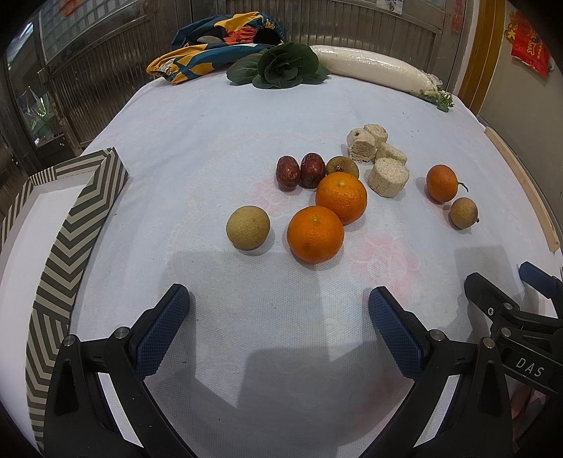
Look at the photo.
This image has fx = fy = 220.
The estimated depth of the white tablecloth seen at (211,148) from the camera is 7.4 inches.
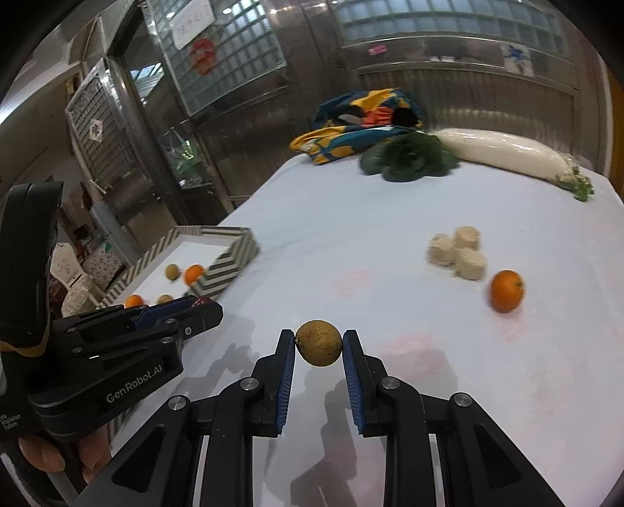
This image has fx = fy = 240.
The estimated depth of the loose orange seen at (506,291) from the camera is 5.5 inches.
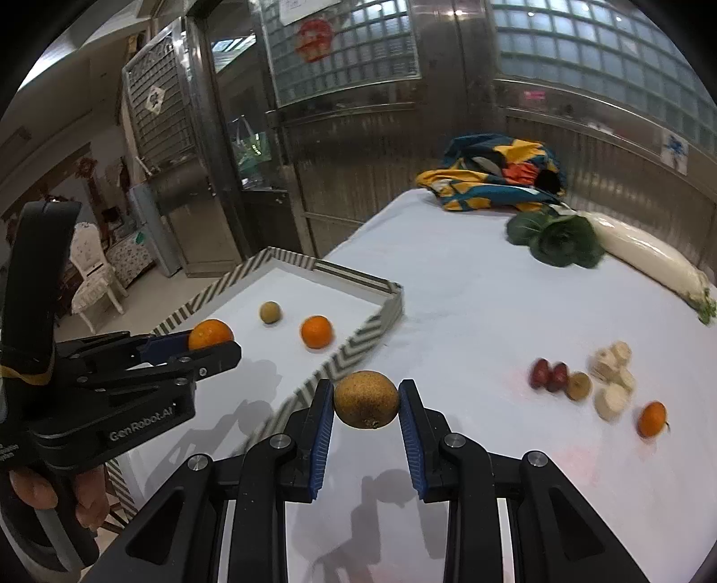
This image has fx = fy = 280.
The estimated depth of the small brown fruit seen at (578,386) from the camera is 6.8 inches.
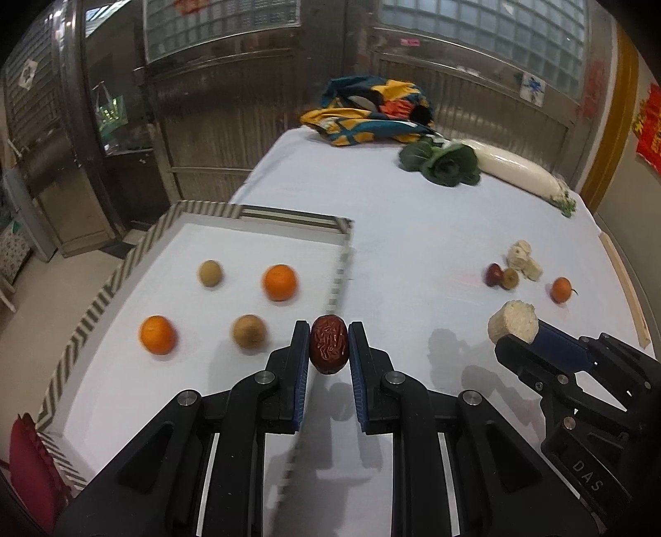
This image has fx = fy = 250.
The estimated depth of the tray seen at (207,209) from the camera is 11.1 inches.
